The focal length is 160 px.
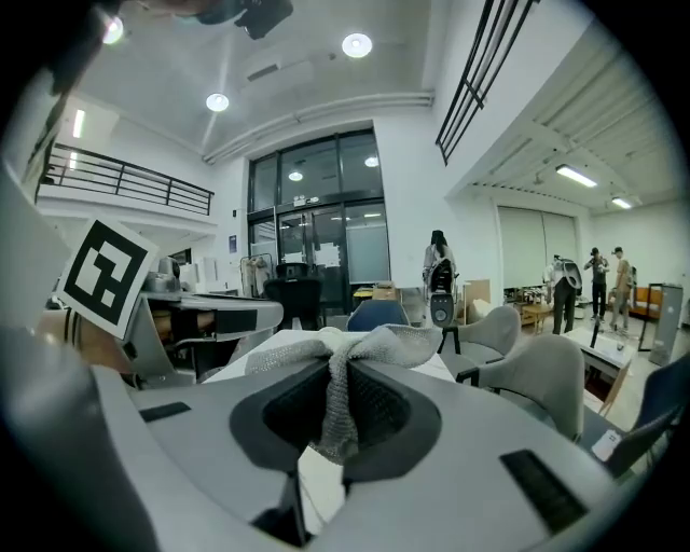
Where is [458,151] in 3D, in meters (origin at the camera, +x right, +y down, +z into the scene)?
(1.764, -1.934, 1.749)

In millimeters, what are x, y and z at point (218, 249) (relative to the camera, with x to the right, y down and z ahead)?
(-3268, -798, 3671)

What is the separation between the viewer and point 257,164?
365.6 centimetres

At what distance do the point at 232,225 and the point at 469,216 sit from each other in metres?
5.311

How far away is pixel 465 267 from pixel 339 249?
2554 mm

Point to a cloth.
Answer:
(392, 343)

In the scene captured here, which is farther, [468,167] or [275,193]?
[275,193]

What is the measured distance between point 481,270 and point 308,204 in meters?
3.826

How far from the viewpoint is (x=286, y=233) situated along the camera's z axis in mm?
3677

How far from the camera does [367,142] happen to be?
122.35 inches

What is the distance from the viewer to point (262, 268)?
134.28 inches

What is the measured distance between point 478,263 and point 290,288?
3.273m

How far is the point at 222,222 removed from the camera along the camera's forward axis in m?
3.600

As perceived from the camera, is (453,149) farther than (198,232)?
No

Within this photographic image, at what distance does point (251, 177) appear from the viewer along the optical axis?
3659 mm

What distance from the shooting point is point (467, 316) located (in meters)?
2.337

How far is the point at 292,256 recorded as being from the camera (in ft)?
12.100

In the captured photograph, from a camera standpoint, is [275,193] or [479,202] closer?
[479,202]
